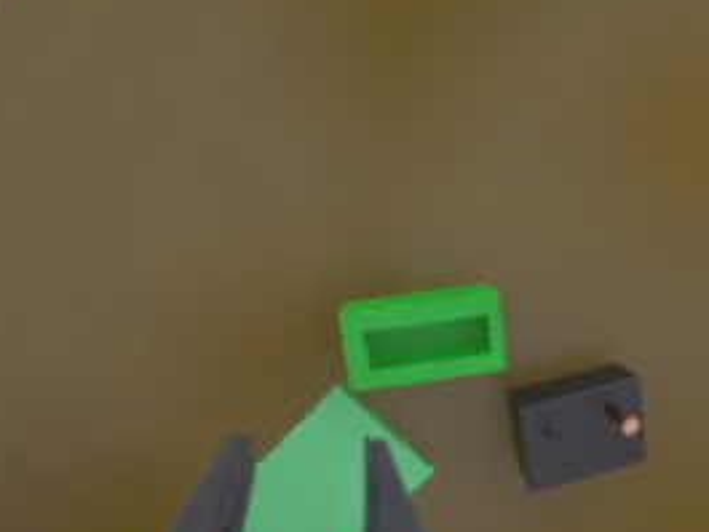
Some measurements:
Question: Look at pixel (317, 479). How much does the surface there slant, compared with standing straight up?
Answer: 90 degrees.

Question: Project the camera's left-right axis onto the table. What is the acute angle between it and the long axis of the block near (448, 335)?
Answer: 9 degrees.

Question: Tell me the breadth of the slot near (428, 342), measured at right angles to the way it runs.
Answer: 18 millimetres.

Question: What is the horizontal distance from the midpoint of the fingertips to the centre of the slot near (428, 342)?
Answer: 36 millimetres.

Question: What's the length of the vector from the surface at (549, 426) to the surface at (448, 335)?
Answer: 68 millimetres.

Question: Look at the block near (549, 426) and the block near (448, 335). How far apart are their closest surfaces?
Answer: 23 millimetres.

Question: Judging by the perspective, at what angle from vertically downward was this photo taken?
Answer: 5 degrees.

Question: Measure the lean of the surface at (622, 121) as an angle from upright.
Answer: 90 degrees.

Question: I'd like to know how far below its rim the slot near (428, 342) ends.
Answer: 22 millimetres.

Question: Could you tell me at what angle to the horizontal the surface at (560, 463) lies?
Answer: 0 degrees.

